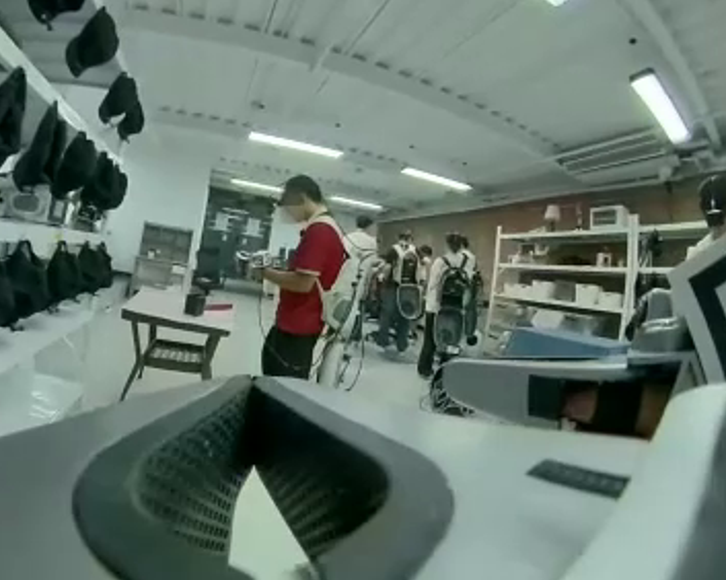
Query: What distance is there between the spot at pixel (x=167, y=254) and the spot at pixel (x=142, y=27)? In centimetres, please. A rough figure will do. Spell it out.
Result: three hundred forty-one centimetres
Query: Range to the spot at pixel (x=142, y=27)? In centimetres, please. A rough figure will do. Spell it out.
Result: one hundred forty-three centimetres
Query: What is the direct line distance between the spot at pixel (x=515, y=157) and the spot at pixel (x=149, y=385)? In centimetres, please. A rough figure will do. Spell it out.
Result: five hundred eight centimetres
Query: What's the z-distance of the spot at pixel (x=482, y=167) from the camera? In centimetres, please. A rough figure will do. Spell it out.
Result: four hundred eighty-seven centimetres
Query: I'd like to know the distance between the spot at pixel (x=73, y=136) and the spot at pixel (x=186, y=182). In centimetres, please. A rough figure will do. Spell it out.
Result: three hundred ninety-seven centimetres
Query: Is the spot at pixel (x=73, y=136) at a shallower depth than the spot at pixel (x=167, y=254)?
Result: yes
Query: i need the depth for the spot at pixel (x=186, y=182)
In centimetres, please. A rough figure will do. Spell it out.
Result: four hundred seven centimetres
